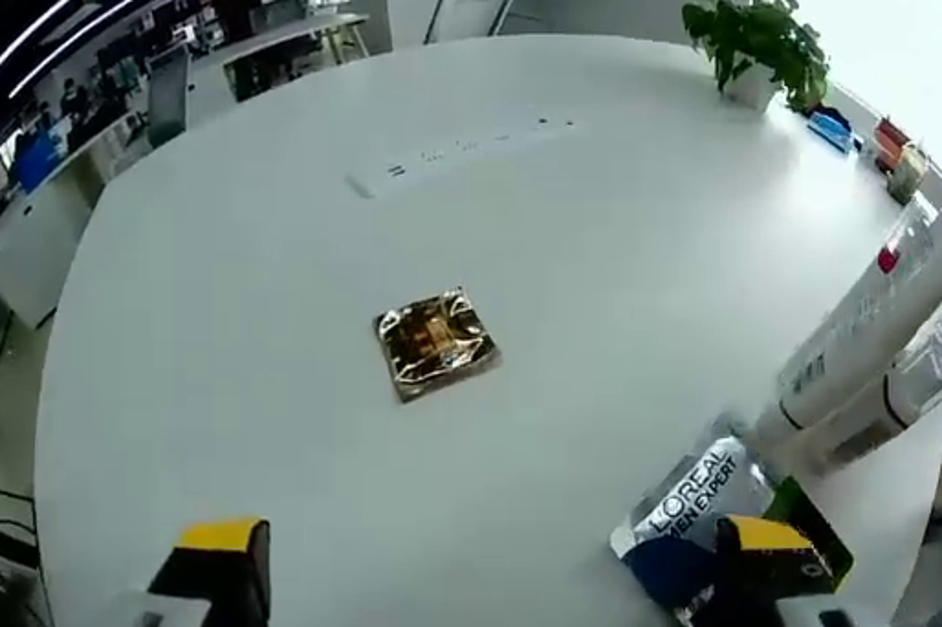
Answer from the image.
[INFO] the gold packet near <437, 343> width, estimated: 6.2 cm
